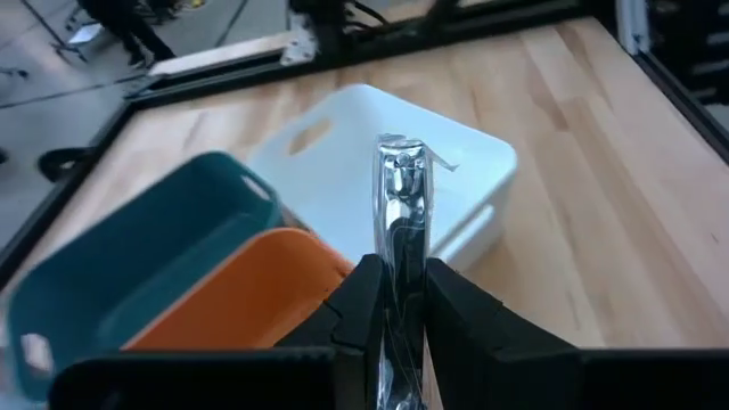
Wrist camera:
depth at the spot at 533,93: 41.4 cm
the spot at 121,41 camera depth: 346.5 cm
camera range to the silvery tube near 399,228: 9.7 cm
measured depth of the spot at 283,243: 26.4 cm
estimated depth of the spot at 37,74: 336.8 cm
